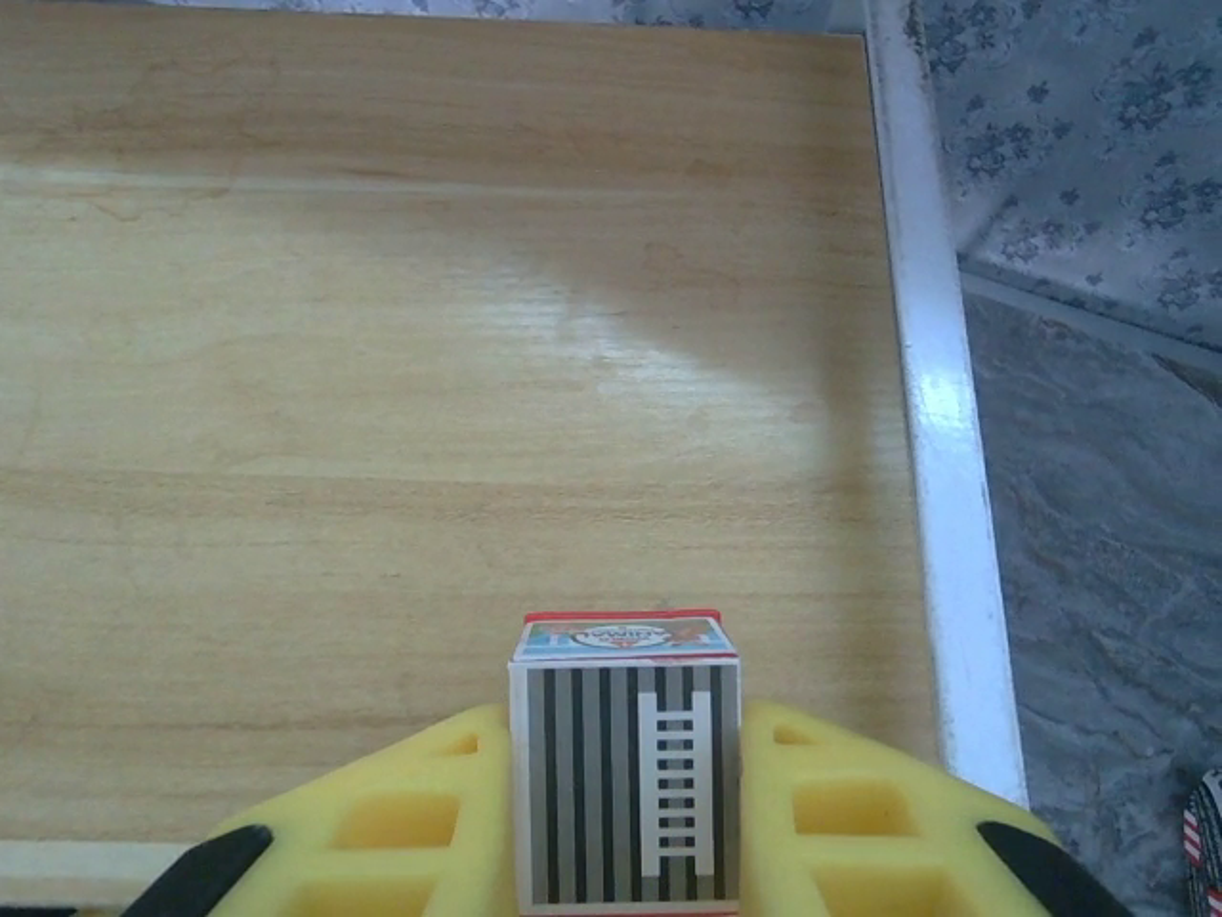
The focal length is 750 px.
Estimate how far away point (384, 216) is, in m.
0.17
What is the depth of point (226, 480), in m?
0.15
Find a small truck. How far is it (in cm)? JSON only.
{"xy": [625, 765], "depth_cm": 7.9}
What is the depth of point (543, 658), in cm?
8.3
